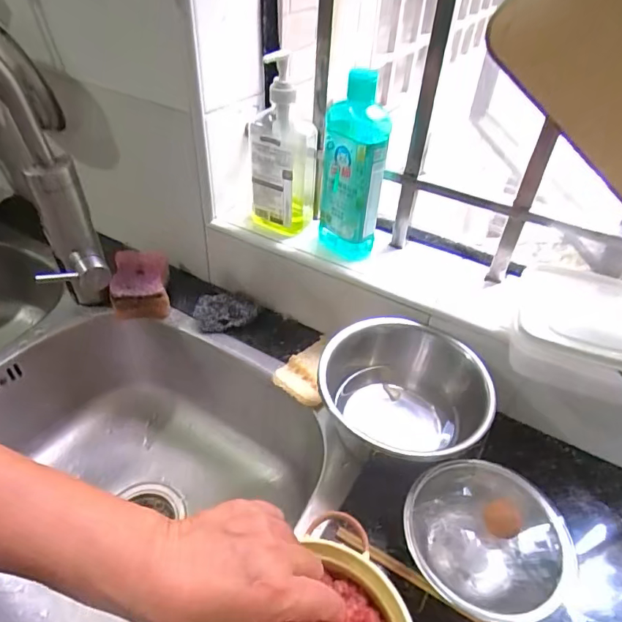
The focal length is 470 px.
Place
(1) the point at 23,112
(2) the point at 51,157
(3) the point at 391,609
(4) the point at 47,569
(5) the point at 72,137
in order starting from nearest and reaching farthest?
1. (4) the point at 47,569
2. (3) the point at 391,609
3. (1) the point at 23,112
4. (2) the point at 51,157
5. (5) the point at 72,137

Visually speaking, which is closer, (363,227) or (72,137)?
(363,227)

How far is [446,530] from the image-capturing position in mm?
451

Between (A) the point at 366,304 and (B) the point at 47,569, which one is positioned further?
(A) the point at 366,304

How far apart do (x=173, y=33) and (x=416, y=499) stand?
21.14 inches

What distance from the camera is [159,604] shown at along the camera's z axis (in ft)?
0.894

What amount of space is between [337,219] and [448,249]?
0.157 metres

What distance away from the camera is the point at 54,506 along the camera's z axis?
280 mm

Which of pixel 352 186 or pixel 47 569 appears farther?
pixel 352 186

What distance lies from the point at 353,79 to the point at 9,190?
2.465 feet

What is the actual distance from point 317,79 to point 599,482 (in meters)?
0.563

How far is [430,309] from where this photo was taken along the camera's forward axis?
53.3 cm

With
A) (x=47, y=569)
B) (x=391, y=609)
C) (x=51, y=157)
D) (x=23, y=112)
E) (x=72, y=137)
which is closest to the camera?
(x=47, y=569)

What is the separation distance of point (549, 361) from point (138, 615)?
38.3cm

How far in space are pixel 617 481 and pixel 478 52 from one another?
6.517ft

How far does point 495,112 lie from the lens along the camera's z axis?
1084 millimetres

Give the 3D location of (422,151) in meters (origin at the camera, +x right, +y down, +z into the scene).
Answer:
(0.128, -0.184, 0.544)

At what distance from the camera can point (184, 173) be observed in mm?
638

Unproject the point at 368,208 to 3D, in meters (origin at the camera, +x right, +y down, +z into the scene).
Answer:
(0.067, -0.120, 0.553)

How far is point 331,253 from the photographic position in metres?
0.604

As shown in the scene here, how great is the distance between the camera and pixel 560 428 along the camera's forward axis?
527mm

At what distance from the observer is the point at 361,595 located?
1.178 feet

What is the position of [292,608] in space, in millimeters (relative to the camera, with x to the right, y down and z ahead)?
(-11, 179, 284)
